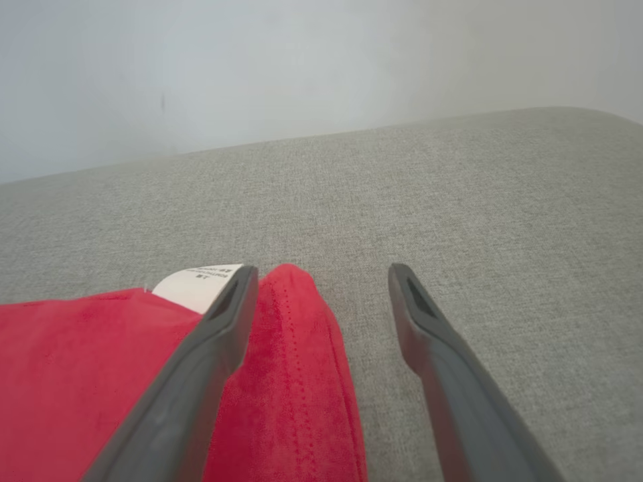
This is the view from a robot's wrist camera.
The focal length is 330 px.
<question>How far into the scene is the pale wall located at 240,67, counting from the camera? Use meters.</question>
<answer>Approx. 0.383 m</answer>
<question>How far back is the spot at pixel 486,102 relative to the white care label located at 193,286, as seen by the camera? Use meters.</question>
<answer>Approx. 0.270 m</answer>
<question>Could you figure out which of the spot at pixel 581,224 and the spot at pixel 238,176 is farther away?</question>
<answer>The spot at pixel 238,176</answer>
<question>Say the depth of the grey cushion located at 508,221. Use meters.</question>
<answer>Approx. 0.171 m</answer>
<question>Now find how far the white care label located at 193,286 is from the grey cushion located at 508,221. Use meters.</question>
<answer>Approx. 0.161 m</answer>
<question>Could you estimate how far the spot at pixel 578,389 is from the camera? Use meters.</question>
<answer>Approx. 0.104 m</answer>
